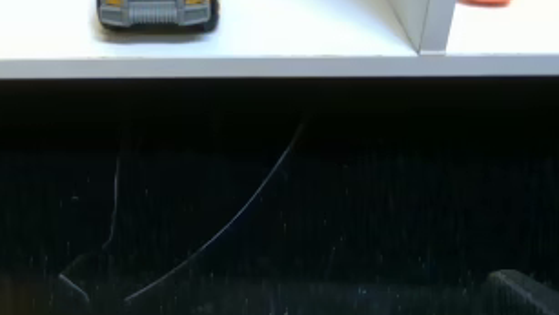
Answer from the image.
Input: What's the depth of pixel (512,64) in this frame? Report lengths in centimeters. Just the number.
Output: 30.5
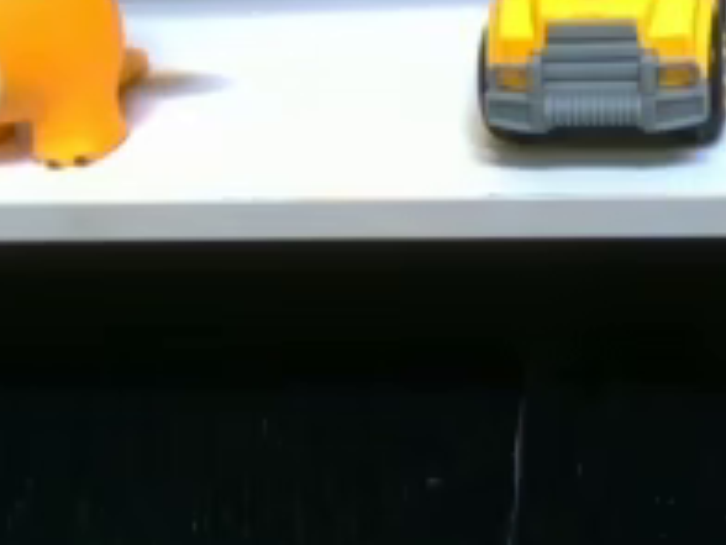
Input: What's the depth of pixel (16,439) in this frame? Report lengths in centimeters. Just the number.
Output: 41.3
